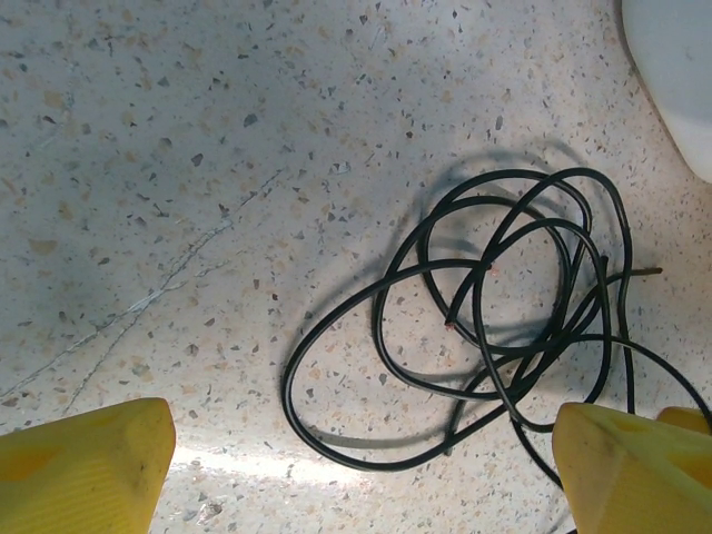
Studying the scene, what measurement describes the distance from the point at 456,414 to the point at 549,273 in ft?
0.239

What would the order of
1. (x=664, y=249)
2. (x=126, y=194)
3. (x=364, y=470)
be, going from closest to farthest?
1. (x=126, y=194)
2. (x=364, y=470)
3. (x=664, y=249)

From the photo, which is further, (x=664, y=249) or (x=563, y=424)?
(x=664, y=249)

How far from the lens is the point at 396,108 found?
0.470 ft

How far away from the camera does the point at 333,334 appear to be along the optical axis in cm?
14.4

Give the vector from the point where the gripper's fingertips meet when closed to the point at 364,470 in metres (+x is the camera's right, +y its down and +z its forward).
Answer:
(0.002, 0.039, 0.061)

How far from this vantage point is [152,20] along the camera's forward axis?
10.8 cm

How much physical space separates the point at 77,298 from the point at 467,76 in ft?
0.467

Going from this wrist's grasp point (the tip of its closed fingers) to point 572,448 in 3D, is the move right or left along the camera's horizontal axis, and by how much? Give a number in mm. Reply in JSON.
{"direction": "right", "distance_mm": 42}

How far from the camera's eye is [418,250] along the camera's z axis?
15.3cm

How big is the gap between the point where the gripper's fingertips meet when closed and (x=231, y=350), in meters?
0.053

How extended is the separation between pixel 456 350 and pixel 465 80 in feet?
0.331

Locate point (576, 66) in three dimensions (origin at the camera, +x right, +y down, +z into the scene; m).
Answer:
(0.092, -0.083, 0.179)

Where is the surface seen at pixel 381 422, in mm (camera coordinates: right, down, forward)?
(9, 57, 158)

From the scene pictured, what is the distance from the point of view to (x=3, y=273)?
4.00 inches

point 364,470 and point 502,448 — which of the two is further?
point 502,448

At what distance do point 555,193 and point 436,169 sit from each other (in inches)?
2.51

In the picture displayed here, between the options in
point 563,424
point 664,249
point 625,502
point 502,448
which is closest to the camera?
point 625,502

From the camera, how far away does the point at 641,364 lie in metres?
0.232

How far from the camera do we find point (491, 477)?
18.9cm

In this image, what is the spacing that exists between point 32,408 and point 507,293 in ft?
0.532

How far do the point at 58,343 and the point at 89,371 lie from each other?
0.010m

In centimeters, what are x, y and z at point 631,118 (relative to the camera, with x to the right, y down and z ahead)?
(12.8, -6.9, 20.0)

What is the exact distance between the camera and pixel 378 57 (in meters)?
0.138

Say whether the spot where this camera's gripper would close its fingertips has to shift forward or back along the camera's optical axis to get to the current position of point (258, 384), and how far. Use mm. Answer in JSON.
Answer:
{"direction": "forward", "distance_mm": 41}

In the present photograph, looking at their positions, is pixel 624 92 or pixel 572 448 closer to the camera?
pixel 572 448

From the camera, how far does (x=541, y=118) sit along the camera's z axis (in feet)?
0.570
